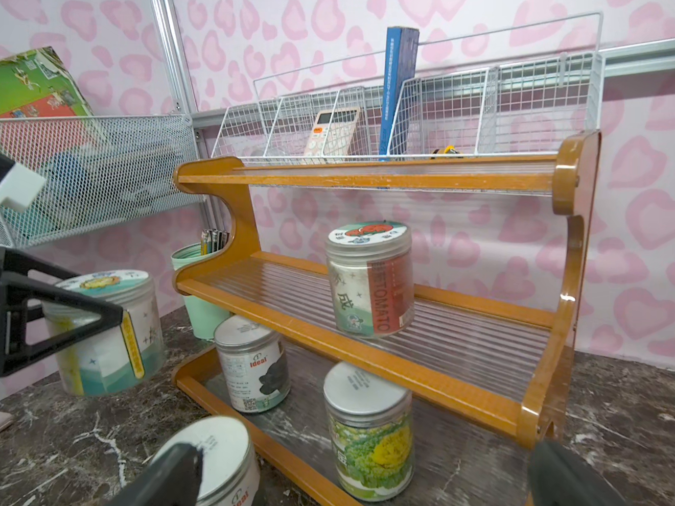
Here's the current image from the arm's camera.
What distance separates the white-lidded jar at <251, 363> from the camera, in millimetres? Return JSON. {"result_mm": 433}
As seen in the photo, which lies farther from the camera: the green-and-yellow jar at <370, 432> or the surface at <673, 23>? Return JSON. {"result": "surface at <673, 23>"}
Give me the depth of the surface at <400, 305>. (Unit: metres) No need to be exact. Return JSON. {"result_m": 0.32}
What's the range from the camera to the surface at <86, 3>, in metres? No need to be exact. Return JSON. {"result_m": 0.71}
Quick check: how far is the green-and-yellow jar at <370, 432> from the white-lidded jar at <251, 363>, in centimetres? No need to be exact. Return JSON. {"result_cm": 19}
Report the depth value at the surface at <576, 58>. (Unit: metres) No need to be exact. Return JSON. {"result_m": 0.41}
